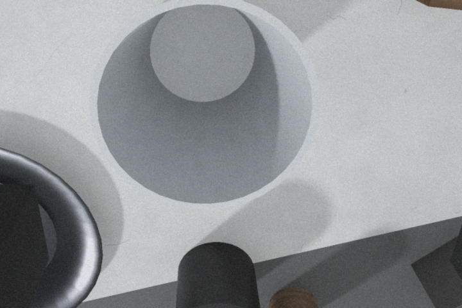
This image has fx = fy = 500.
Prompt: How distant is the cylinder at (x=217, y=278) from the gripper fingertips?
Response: 18.0 centimeters

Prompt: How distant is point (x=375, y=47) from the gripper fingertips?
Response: 18.0 centimeters

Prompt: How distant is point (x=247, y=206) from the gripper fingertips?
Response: 19.1 centimeters

